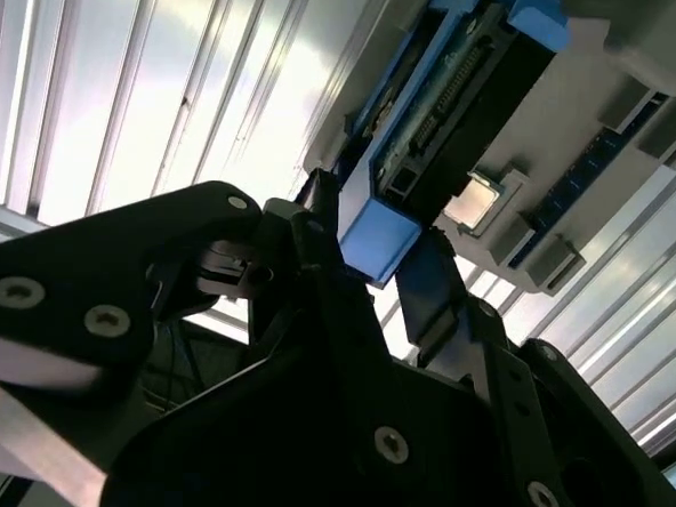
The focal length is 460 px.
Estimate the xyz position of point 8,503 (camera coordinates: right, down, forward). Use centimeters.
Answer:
(-71.3, 54.1, 98.5)

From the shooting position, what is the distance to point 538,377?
11.0 centimetres

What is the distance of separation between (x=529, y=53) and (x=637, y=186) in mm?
230

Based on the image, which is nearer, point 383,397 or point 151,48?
point 383,397

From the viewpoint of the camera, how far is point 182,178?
0.322m

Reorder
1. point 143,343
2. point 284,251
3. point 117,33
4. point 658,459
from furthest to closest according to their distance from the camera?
point 658,459
point 117,33
point 284,251
point 143,343

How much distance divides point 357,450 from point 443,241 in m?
0.094

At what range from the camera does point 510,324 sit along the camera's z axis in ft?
1.230

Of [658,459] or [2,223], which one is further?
[658,459]

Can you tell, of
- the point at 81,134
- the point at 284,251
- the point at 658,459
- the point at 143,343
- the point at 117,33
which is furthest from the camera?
the point at 658,459

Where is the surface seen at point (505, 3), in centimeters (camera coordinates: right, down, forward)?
(4.9, -7.4, 13.1)

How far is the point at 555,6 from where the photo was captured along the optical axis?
123 millimetres

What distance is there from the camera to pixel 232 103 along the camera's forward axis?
29.4cm

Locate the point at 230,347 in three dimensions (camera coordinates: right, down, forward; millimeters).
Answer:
(-345, 302, 1460)

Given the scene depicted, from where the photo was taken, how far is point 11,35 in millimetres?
278

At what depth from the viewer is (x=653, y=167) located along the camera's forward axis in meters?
0.297

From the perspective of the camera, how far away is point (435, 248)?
0.461 feet

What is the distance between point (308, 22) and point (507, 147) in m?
0.147

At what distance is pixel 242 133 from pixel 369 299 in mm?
240

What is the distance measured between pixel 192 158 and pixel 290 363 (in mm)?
266

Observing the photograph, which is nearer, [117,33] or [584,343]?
[117,33]

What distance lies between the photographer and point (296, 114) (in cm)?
29.6

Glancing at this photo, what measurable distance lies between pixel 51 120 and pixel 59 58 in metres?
0.042
